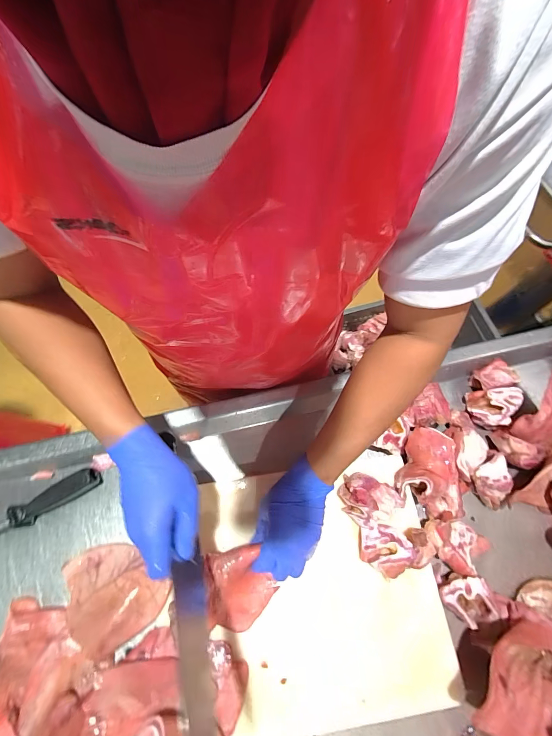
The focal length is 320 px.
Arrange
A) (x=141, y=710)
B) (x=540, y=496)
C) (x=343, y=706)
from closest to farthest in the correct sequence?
(x=141, y=710)
(x=343, y=706)
(x=540, y=496)

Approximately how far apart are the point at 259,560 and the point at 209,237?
37.5 centimetres

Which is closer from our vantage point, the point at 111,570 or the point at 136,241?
the point at 136,241

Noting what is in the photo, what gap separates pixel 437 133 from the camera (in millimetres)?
158

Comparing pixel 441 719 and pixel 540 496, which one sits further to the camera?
pixel 540 496

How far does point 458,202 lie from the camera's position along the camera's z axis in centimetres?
21.4

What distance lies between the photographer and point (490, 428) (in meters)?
0.511

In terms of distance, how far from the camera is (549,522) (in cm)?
46.8

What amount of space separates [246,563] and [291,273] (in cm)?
36.7

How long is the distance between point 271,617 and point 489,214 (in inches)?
19.94

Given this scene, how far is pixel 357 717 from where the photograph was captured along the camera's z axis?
0.383 m

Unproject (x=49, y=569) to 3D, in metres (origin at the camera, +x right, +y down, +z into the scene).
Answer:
(-0.323, 0.288, 0.452)

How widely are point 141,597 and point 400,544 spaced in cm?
34.7

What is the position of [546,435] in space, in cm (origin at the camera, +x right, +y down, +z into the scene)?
(38.3, 9.5, 44.7)

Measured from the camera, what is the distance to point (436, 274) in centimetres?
26.6

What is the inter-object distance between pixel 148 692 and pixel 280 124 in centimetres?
54.3

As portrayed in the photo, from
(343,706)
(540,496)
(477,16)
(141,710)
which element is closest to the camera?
(477,16)

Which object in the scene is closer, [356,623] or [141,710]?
[141,710]

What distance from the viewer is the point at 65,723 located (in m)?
0.365

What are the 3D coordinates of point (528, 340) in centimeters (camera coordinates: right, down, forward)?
(43.9, -4.8, 55.0)

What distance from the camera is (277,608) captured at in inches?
16.72

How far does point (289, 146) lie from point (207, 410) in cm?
40.8

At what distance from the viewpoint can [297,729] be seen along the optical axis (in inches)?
14.91
